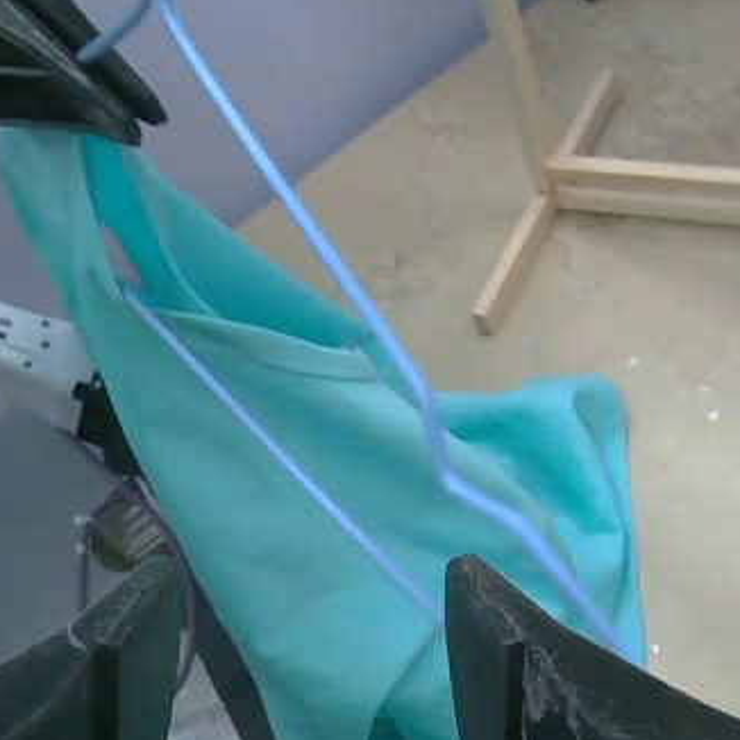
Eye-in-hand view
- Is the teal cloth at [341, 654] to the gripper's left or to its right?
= right
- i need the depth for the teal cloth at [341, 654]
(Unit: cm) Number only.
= 42.8
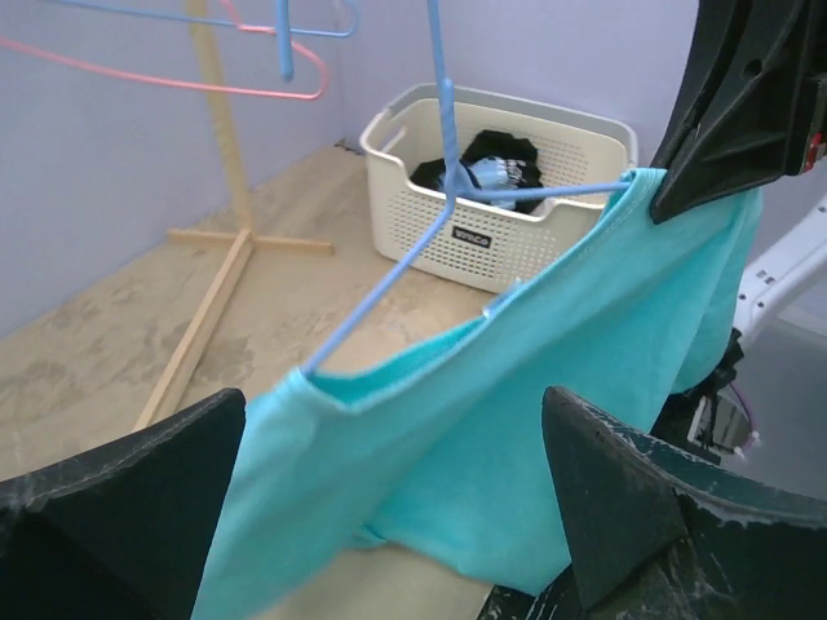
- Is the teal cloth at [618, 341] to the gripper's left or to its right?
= right
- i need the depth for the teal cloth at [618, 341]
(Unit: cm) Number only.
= 33.9
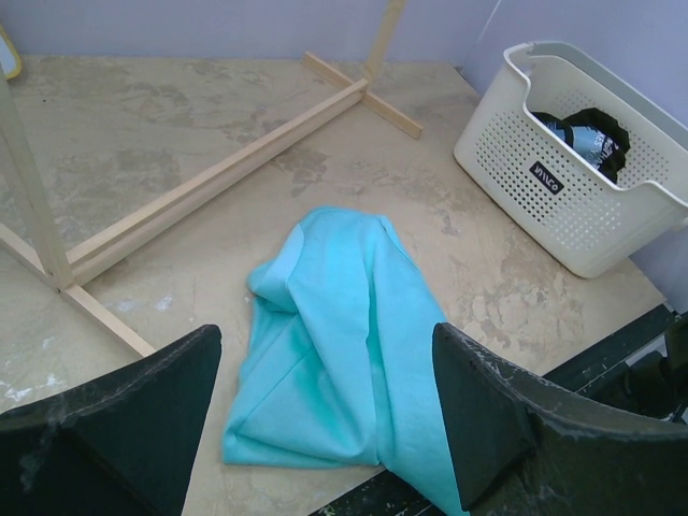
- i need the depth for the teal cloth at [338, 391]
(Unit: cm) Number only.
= 38.5
